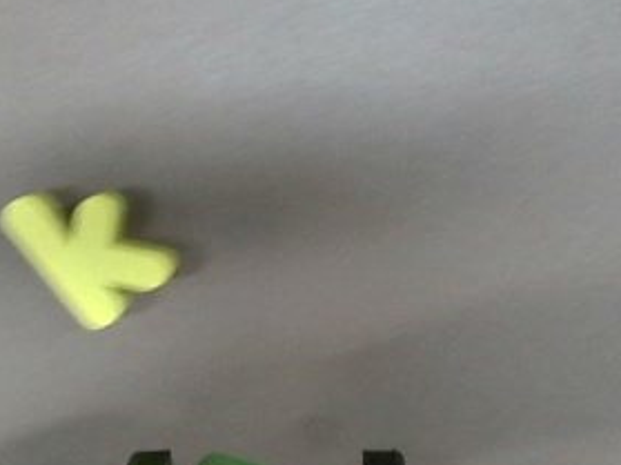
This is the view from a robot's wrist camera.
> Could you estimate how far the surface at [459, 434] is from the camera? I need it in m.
0.197
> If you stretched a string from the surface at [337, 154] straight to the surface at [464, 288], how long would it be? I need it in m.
0.041
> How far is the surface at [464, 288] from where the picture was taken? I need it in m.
0.192
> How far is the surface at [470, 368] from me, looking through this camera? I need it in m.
0.195
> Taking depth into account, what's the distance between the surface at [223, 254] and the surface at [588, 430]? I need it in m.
0.092
